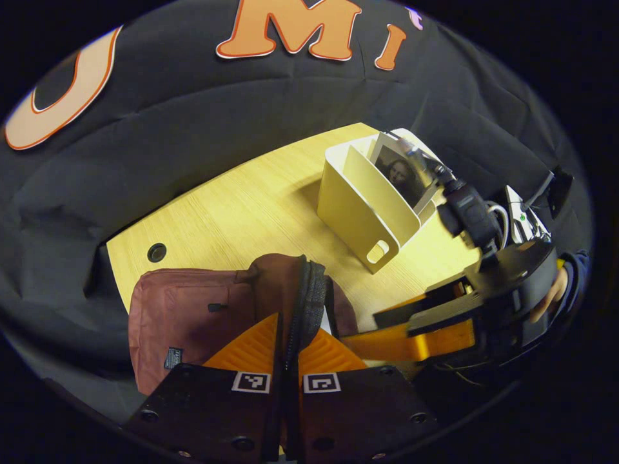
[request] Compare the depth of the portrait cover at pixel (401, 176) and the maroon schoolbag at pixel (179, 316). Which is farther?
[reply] The portrait cover
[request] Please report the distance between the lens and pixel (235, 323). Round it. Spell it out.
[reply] Thirty centimetres
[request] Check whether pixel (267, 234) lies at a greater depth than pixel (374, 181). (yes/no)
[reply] Yes
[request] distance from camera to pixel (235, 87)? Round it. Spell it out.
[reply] Thirty-one centimetres
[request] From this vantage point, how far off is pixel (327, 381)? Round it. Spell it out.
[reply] Six centimetres
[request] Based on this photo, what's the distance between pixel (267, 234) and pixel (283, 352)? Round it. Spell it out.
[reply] Thirty-nine centimetres
